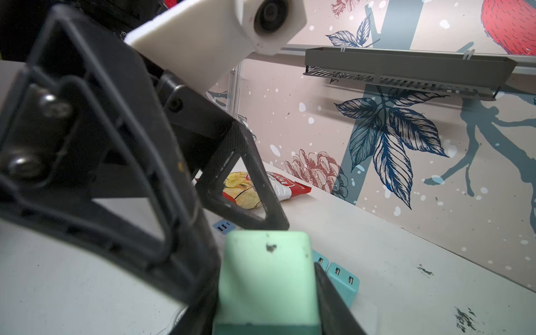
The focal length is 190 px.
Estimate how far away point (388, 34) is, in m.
0.533
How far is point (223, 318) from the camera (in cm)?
6.9
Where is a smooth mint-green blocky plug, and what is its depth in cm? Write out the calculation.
Location: (268, 300)
Edge pixels: (219, 282), (315, 282)
Apparent span = 315 - 219 = 96 px
True span: about 3.9 cm
Distance from the camera = focal length * true span / apparent span = 190 * 3.9 / 96 = 7.7 cm
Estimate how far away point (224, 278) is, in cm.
7.7
